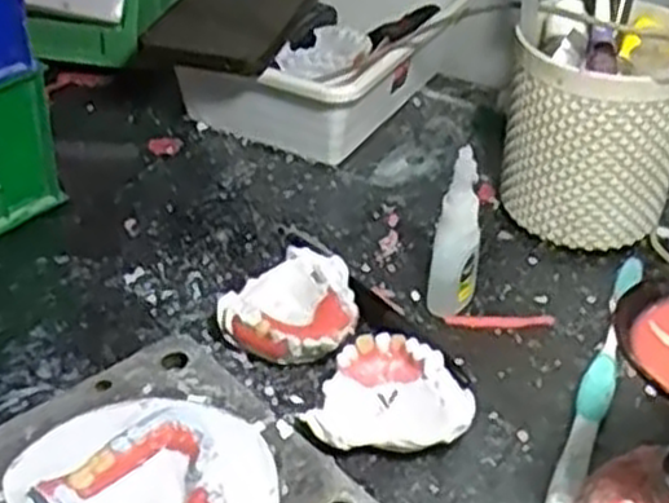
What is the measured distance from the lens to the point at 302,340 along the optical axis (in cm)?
44.2

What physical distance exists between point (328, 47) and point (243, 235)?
0.191 meters

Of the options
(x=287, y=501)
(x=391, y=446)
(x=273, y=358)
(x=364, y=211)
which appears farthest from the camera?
(x=364, y=211)

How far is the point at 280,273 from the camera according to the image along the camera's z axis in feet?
1.564

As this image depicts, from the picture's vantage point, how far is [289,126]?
59.2cm

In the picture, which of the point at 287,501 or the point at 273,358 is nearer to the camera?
the point at 287,501

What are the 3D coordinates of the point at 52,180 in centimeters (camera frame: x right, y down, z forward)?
(-15.4, -3.9, 53.5)

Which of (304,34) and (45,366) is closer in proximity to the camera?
(45,366)

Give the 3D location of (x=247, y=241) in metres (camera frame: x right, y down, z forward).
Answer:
(-0.047, -0.006, 0.529)

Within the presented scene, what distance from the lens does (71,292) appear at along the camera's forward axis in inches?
19.33

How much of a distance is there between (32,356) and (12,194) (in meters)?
0.107

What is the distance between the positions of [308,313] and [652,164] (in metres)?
0.189

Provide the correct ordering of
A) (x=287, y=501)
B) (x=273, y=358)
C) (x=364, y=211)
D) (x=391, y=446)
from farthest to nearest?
1. (x=364, y=211)
2. (x=273, y=358)
3. (x=391, y=446)
4. (x=287, y=501)

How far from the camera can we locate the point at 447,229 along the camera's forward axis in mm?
458

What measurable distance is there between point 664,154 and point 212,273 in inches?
9.31

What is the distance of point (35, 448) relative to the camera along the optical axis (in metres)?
0.365

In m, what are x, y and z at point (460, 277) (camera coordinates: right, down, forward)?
(0.060, 0.012, 0.470)

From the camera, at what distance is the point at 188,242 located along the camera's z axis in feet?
1.728

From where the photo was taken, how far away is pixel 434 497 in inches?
15.77

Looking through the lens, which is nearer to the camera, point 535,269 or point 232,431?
point 232,431

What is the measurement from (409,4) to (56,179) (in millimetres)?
268

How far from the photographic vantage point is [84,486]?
35.5cm

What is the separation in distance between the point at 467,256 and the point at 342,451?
116 millimetres
